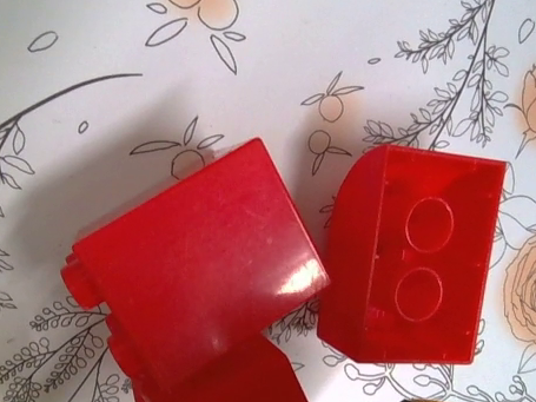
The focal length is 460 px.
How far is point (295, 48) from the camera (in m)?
0.112
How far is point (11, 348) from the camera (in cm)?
10.7
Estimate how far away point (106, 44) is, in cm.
10.3
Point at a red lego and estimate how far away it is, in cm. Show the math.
Location: (415, 212)
Edge pixels: (389, 361), (425, 151)
Span in pixels = sqrt((425 - 389)**2 + (361 - 151)**2) = 213 px
Physical span ~ 4.7 cm
Distance = focal length * physical span / span in pixels = 460 * 4.7 / 213 = 10.2 cm
